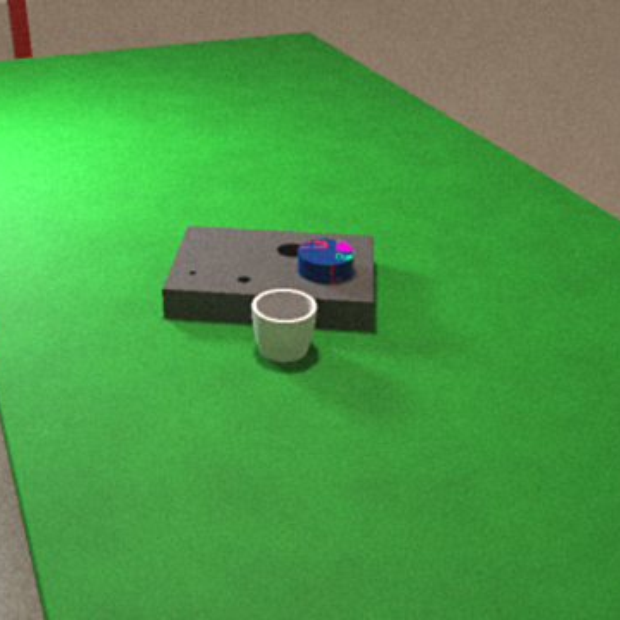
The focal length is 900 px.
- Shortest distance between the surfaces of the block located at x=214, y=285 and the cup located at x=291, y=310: 1.1 centimetres
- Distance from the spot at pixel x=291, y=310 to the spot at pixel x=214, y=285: 8.1 centimetres
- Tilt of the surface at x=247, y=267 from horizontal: 1 deg
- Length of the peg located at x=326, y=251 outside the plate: 2.1 centimetres
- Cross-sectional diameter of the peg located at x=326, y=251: 5.4 centimetres
